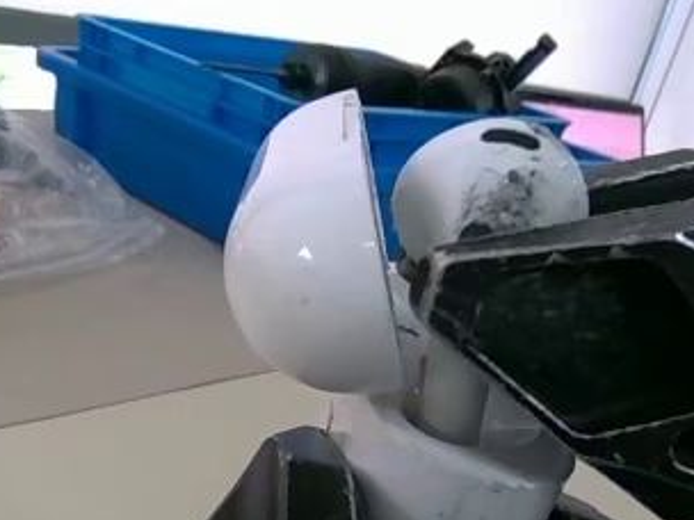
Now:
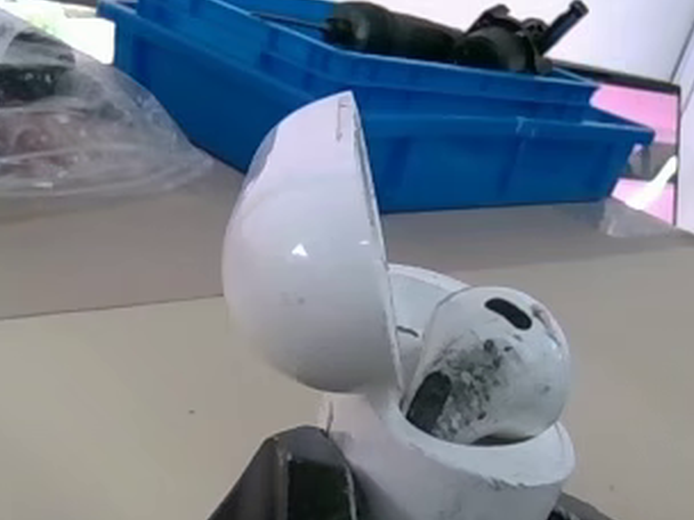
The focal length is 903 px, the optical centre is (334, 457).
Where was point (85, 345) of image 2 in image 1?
[20, 471]
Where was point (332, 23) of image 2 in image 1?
[288, 69]
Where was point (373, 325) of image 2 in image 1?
moved
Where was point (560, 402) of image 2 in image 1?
moved
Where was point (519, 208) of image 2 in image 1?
hidden
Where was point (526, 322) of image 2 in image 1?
on the gripper
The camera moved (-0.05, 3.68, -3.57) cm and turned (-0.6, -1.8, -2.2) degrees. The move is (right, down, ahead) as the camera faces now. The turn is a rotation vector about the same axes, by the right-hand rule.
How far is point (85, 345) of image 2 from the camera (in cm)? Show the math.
In image 1: (20, 471)
Lens distortion: small
Corrected for the turn = (20, 471) rotated by (0.6, 1.8, 2.2) degrees = (51, 450)
Disparity in y = 450 - 345 = 105 px
Pixels from centre = 450 - 457 = -7 px
Depth = (focal length * move down - pixels from centre * move ahead) / disparity = (903 * 3.68 - (-7) * (-3.57)) / 105 = (3323.04 - 24.99) / 105 = 3298.05 / 105 = 31.4 cm
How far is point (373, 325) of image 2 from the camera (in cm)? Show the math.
In image 1: it moved, so can't triangulate
Depth by eye: about 6.7 cm
